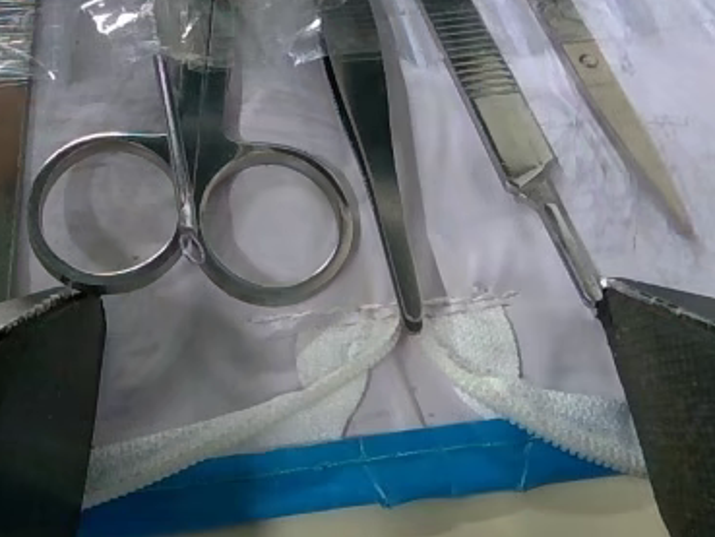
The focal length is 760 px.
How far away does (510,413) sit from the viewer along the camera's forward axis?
0.095m

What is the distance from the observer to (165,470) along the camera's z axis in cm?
9.0

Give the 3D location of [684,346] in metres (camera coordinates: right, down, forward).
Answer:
(0.034, 0.008, 0.083)

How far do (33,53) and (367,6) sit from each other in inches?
2.29

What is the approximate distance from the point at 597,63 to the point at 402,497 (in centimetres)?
8.2

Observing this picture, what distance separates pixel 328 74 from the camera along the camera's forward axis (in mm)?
124

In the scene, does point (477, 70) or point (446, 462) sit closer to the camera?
point (446, 462)

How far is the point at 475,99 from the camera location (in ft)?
0.408

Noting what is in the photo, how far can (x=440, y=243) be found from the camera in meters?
0.108

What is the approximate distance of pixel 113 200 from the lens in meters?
0.109

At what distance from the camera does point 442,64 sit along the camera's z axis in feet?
0.419

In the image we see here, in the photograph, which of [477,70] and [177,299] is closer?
[177,299]

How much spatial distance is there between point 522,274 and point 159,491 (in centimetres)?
5.5

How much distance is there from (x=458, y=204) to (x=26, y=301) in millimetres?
61

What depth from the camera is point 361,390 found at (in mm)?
96

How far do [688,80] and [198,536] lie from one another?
0.106 metres

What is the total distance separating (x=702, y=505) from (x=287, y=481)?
4.4 cm

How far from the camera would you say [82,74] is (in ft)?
0.400

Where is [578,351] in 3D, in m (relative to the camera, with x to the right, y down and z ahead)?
(0.028, 0.011, 0.101)

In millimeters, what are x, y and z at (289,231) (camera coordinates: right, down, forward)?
(-10, -5, 109)

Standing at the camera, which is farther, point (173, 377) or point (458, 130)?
point (458, 130)
